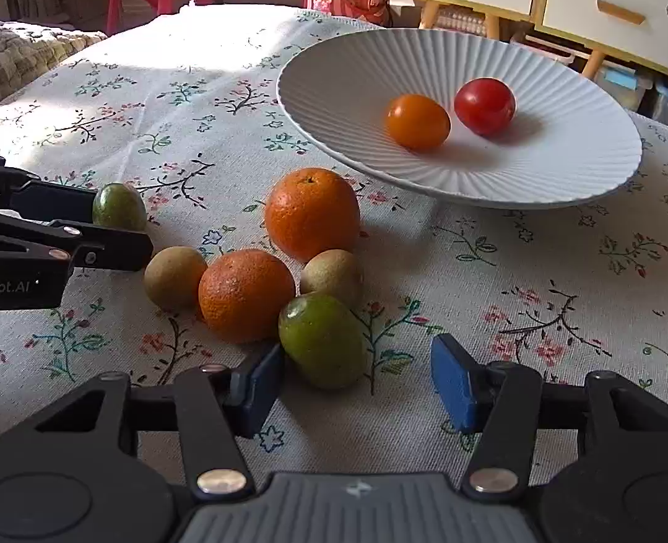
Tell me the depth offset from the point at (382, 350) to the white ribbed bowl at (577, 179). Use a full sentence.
Relative to the point at (382, 350), the white ribbed bowl at (577, 179) is further back by 2.8 centimetres.
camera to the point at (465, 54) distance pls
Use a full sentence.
Relative to the camera, the point at (465, 54) sits at a depth of 30.1 centimetres.
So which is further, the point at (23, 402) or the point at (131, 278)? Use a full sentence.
Of the point at (23, 402) and the point at (131, 278), the one with the larger depth is the point at (131, 278).
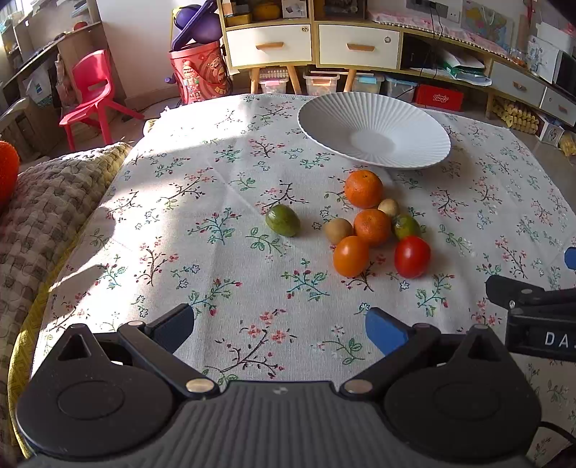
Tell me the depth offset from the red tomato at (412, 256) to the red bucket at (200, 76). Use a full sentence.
Relative to the red tomato at (412, 256), the red bucket at (200, 76) is further back by 82.8 centimetres.
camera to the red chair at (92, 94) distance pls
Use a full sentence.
Relative to the camera, the red chair at (92, 94) sits at a depth of 100.1 centimetres.
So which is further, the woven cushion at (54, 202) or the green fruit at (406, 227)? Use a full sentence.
Of the woven cushion at (54, 202) and the green fruit at (406, 227), the one with the larger depth is the woven cushion.
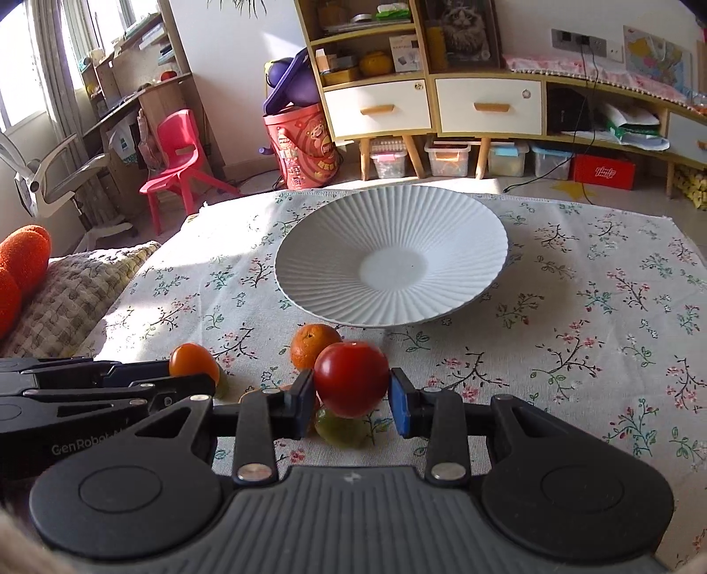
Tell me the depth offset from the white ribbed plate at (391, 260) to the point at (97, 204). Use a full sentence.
Relative to the white ribbed plate at (391, 260), the point at (97, 204) is further back by 117.1 centimetres.
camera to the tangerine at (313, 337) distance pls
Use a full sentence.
Relative to the camera, the tangerine at (313, 337) sits at a depth of 23.3 centimetres.
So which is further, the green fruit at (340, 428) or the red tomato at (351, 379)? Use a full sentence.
Of the green fruit at (340, 428) and the red tomato at (351, 379), the one with the larger depth is the green fruit.
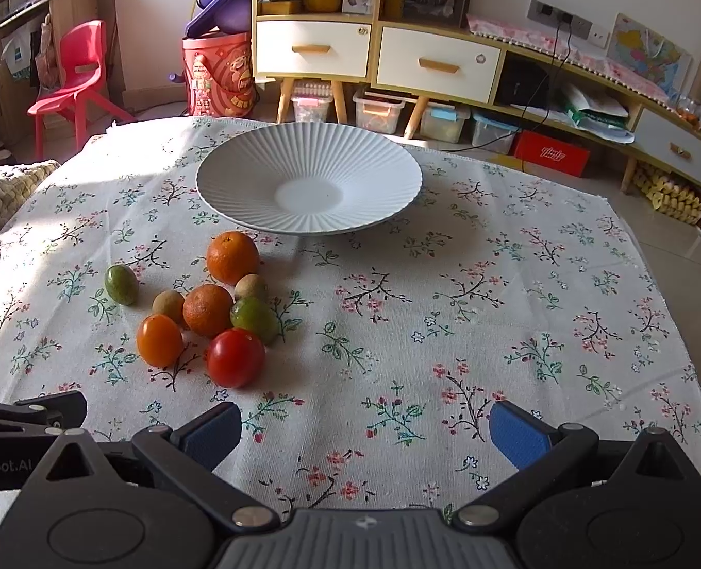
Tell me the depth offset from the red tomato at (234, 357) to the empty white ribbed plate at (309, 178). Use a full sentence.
Relative to the red tomato at (234, 357), the empty white ribbed plate at (309, 178) is further back by 18.1 centimetres.
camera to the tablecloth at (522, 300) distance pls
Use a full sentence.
Relative to the camera, the tablecloth at (522, 300) sits at a depth of 30.6 centimetres.
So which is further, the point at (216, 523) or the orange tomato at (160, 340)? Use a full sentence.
Of the point at (216, 523) and the orange tomato at (160, 340), the one with the larger depth is the orange tomato at (160, 340).
